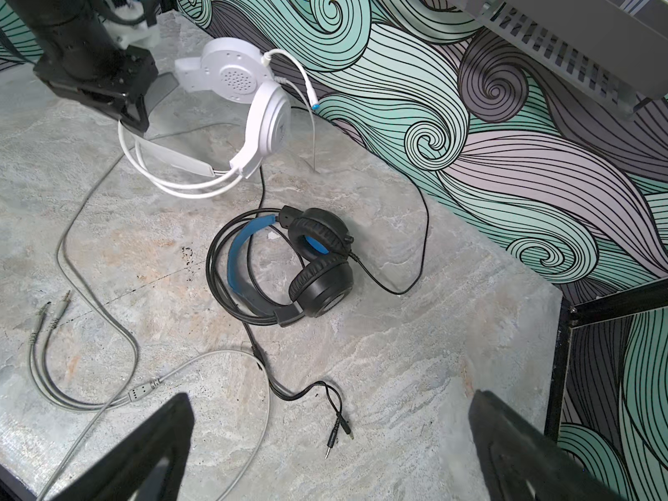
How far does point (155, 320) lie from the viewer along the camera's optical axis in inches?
15.74

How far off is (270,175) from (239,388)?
14.11 inches

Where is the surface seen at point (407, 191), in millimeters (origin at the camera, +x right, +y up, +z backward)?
(167, 126, -637)

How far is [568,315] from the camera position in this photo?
63.1cm

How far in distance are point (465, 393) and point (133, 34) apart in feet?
2.140

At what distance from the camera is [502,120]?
496 mm

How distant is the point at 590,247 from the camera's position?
1.807ft

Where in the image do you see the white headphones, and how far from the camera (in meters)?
(264,115), 0.337 meters

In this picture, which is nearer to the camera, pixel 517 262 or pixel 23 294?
pixel 23 294

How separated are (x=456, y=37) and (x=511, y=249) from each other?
1.402 ft

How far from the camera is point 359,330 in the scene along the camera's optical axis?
0.472 meters

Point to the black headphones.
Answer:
(312, 260)

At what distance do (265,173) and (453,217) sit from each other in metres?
0.419

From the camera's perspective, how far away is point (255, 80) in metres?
0.355

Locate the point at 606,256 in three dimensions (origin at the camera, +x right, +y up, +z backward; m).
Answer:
(0.523, -0.011, -0.547)

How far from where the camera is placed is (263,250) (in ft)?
1.598

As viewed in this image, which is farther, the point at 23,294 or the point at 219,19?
the point at 219,19

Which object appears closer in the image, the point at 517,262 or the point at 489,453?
the point at 489,453

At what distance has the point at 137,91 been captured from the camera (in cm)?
30.9
